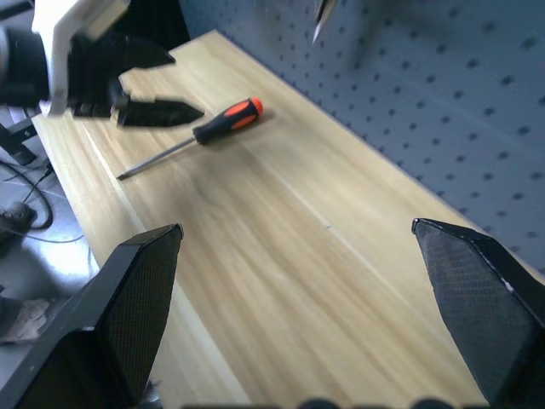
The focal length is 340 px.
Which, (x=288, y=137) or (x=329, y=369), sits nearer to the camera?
(x=329, y=369)

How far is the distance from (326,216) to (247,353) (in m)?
0.137

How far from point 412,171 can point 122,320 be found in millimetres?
309

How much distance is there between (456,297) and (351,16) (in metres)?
0.267

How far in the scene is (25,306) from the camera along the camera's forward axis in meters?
0.936

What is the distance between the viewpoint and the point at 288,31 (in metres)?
0.363

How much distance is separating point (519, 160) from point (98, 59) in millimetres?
305

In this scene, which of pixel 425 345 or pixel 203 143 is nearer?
pixel 425 345

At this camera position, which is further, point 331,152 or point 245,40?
point 245,40

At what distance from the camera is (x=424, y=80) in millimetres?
255

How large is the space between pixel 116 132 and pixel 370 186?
30.1 cm

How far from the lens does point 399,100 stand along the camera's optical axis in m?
0.286

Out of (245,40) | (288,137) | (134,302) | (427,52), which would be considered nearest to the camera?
(134,302)

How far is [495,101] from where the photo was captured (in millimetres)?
219

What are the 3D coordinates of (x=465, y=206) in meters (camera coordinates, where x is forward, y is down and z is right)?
(0.291, 0.002, 0.172)

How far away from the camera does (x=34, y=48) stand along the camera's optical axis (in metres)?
0.214

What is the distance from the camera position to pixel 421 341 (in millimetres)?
252

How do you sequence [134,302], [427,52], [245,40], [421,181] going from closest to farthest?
1. [134,302]
2. [427,52]
3. [421,181]
4. [245,40]

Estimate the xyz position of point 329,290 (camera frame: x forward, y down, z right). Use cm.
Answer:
(27.8, 7.1, 5.0)

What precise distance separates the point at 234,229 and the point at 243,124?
135 millimetres

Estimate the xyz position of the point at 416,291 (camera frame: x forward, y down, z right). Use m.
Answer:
(0.270, 0.071, 0.120)

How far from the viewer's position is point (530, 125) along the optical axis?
21.0cm

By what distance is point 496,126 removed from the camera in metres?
0.228
